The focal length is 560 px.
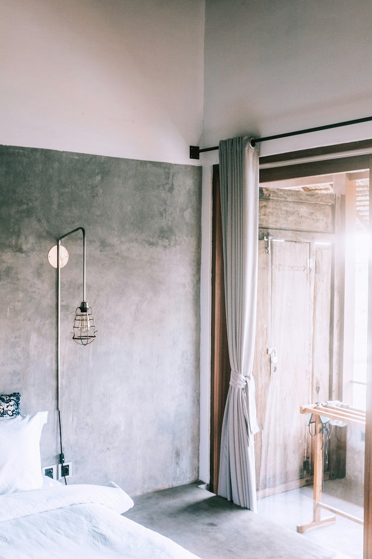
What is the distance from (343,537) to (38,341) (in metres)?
2.21

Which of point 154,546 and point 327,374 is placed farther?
point 327,374

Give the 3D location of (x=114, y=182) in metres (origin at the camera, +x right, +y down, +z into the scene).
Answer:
(-0.50, -0.68, 3.86)

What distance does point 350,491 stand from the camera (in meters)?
3.33

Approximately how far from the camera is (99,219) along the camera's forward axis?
12.5 ft

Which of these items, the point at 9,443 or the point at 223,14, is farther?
the point at 223,14

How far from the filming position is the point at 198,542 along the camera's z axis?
3.33m

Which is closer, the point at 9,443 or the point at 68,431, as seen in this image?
the point at 9,443

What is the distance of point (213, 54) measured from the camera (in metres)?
4.24

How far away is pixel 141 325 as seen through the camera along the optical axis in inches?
158

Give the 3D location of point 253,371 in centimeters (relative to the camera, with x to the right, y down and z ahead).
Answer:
(48, 66, 399)

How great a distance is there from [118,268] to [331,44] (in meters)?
1.99

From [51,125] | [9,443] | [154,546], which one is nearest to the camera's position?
[154,546]

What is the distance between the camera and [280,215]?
381 cm

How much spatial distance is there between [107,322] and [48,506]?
1.41 metres

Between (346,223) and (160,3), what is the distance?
215 cm

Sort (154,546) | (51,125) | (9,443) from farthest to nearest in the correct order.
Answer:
(51,125)
(9,443)
(154,546)

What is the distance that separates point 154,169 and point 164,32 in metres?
1.02

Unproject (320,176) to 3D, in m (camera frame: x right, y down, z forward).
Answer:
(0.86, -0.65, 3.54)

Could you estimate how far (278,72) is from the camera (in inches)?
147

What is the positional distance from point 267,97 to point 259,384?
6.55 ft

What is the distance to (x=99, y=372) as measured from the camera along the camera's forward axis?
150 inches

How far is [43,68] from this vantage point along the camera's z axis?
3536 millimetres
